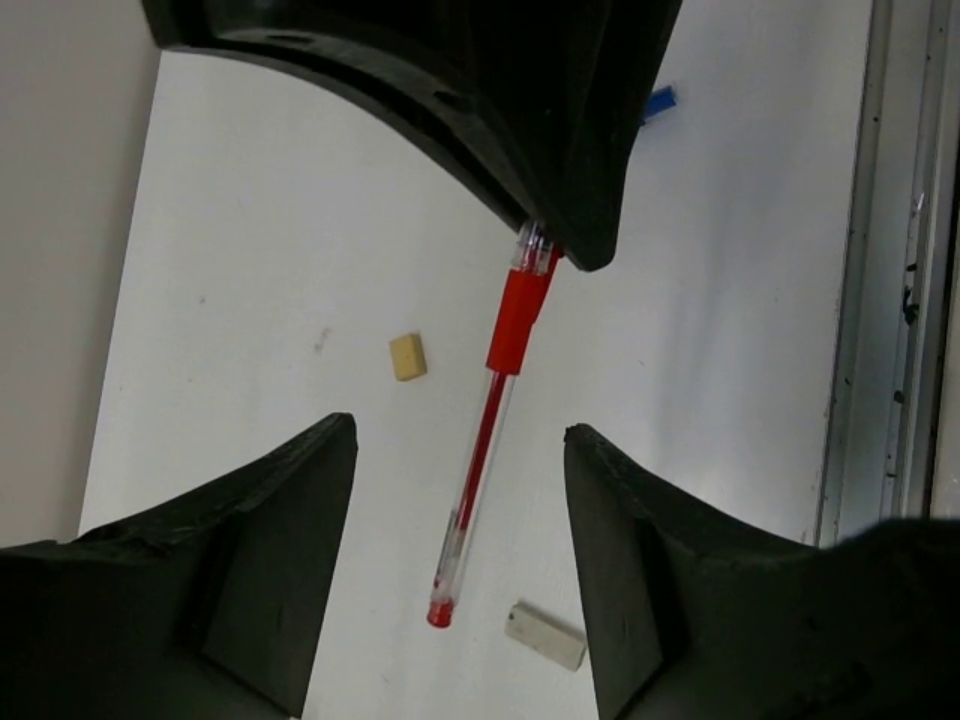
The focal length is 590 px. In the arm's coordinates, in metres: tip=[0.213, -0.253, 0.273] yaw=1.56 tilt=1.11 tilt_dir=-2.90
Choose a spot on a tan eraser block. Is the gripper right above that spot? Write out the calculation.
Tan eraser block: pixel (405, 348)
Where the gripper would land: (500, 436)
Error right in the picture ≈ -0.185 m
Error up in the picture ≈ 0.081 m
Picture right, in the arm's axes = (cos(yaw), sin(yaw)) = (cos(1.56), sin(1.56)) = (0.011, 1.000)
Picture up, in the arm's axes = (-sin(yaw), cos(yaw)) = (-1.000, 0.011)
Move = error right * picture right + error up * picture up = -0.185 * (0.011, 1.000) + 0.081 * (-1.000, 0.011) = (-0.083, -0.184) m
Target = tip + move = (0.213, -0.253) + (-0.083, -0.184) = (0.130, -0.437) m
Distance to move = sqrt((-0.083)^2 + (-0.184)^2) = 0.202 m
Lined up (within 0.02 m)? 0.202 >= 0.02, so no
